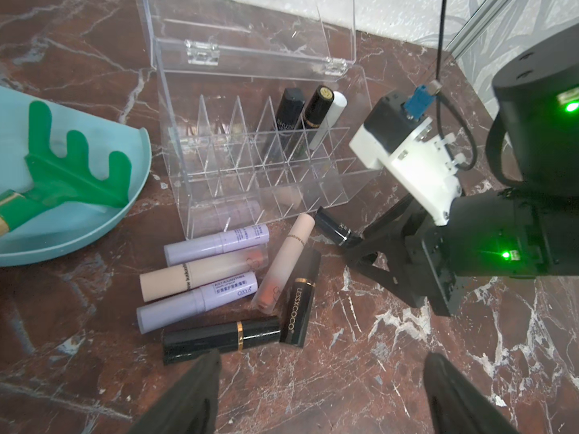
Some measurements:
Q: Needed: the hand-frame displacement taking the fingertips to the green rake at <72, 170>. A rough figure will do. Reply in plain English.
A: Travel 177 mm to the left, 27 mm up and 124 mm forward.
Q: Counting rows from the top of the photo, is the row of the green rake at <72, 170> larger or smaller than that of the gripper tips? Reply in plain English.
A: The row number is smaller for the green rake at <72, 170>.
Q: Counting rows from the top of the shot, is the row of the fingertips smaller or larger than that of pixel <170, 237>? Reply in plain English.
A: The row number is larger for the fingertips.
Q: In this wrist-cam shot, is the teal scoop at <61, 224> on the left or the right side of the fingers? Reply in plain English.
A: For the teal scoop at <61, 224>, it's left.
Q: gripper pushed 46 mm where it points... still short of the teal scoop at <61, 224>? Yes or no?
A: Yes
